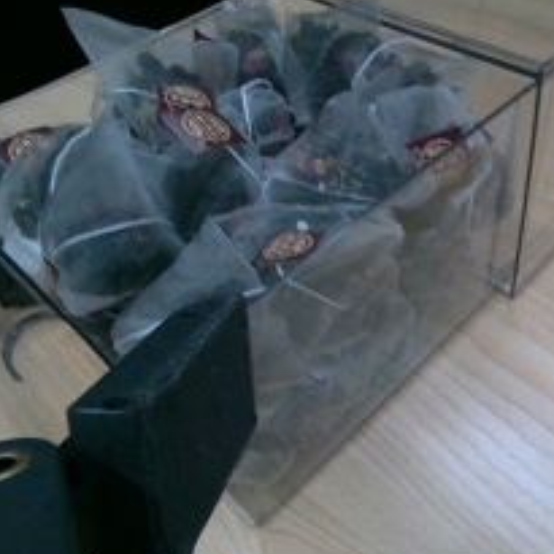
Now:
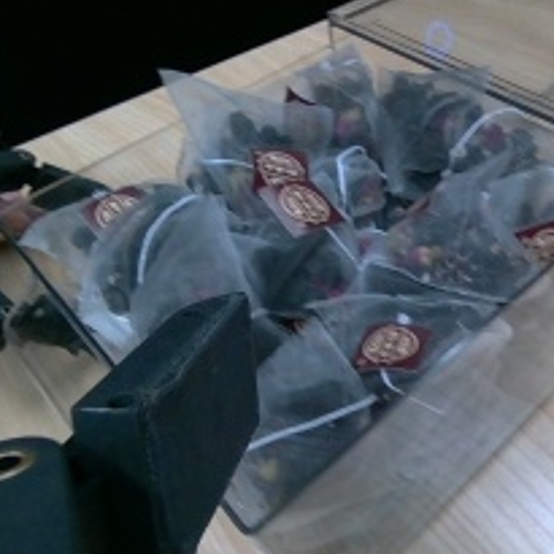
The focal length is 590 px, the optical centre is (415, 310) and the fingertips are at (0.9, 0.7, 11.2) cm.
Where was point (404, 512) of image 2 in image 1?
[318, 414]
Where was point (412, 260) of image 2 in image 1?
[308, 172]
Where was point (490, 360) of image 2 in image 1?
[386, 260]
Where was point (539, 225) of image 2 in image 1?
[428, 136]
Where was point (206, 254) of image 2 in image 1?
[110, 173]
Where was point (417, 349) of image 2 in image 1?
[311, 247]
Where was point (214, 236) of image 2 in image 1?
[117, 155]
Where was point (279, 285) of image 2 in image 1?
[186, 203]
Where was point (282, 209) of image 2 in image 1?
[183, 130]
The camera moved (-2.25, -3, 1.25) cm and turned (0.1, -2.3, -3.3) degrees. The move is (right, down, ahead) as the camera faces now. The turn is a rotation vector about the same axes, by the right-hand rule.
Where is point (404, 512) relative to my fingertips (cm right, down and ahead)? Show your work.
Match in image 1: (318, 414)
Lens distortion: small
Corrected for the turn = (318, 414) rotated by (-0.1, 2.3, 3.3) degrees = (336, 409)
Shift in y = 409 - 512 = -103 px
Pixels from centre = 409 - 310 = 99 px
Depth = (focal length * move down - pixels from centre * move ahead) / shift = (590 * (-3) - 99 * 1.25) / (-103) = (-1770 - 123.75) / (-103) = -1893.75 / (-103) = 18.4 cm
Right of the camera = (x - centre x) * depth / focal length = (404 - 415) * 18.4 / 590 = -0.3 cm
Down from the camera = (y - centre y) * depth / focal length = (512 - 310) * 18.4 / 590 = 6.3 cm
Offset = (right, down, depth) - fingertips = (-0.3, 6.3, 18.4) - (0.9, 0.7, 11.2) = (-1.2, 5.6, 7.2) cm
Would closing now pinch that exact spot? no
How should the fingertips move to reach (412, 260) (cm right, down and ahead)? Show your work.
Match in image 1: (308, 172)
Lens distortion: small
Corrected for the turn = (308, 172) rotated by (-0.1, 2.3, 3.3) degrees = (340, 169)
Shift in y = 169 - 260 = -91 px
Pixels from centre = 169 - 310 = -141 px
Depth = (focal length * move down - pixels from centre * move ahead) / shift = (590 * (-3) - (-141) * 1.25) / (-91) = (-1770 - (-176.25)) / (-91) = -1593.75 / (-91) = 17.5 cm
Right of the camera = (x - centre x) * depth / focal length = (412 - 415) * 17.5 / 590 = -0.1 cm
Down from the camera = (y - centre y) * depth / focal length = (260 - 310) * 17.5 / 590 = -1.5 cm
Offset = (right, down, depth) - fingertips = (-0.1, -1.5, 17.5) - (0.9, 0.7, 11.2) = (-1.0, -2.2, 6.3) cm
Would closing now pinch that exact spot? no
